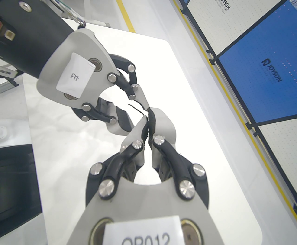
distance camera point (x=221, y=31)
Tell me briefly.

I'd say 72 in.

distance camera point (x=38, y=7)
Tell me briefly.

I'd say 3 in.

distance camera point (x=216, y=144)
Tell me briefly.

I'd say 18 in.

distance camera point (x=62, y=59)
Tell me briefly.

I'd say 3 in.

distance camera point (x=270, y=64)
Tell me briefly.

I'd say 58 in.

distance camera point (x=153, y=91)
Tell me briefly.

I'd say 16 in.

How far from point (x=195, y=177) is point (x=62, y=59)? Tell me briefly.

Estimated: 5 in.

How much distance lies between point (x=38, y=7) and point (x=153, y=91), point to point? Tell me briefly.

The distance is about 14 in.

